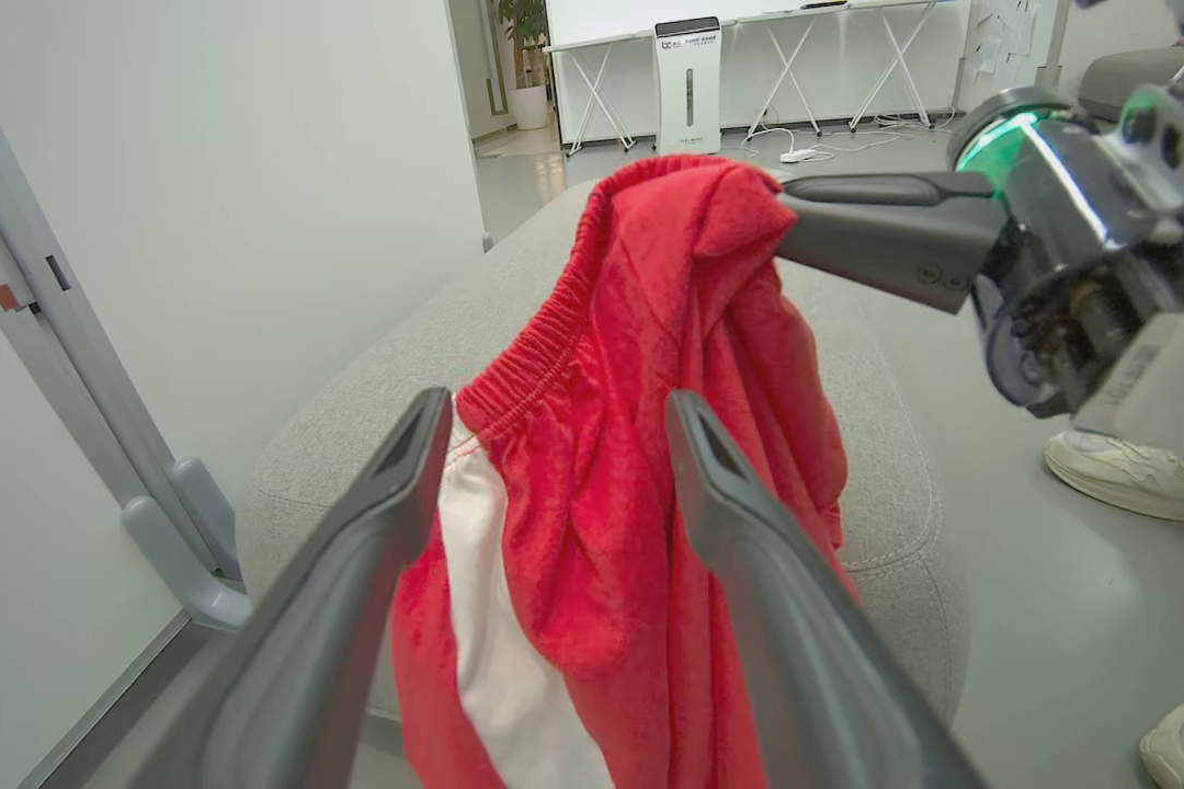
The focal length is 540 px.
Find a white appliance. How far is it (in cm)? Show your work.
Position in the image: (686, 39)
Edges: (656, 86), (719, 84)
Apparent size = sqrt((719 - 656)**2 + (86 - 84)**2) = 63 px
Actual size ~ 32.9 cm
Distance = focal length * actual size / apparent size = 540 * 32.9 / 63 = 282.0 cm
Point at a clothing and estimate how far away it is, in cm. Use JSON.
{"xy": [565, 650], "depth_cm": 14.3}
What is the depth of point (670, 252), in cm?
14.5
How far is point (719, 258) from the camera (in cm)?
14.5
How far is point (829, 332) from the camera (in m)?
0.47
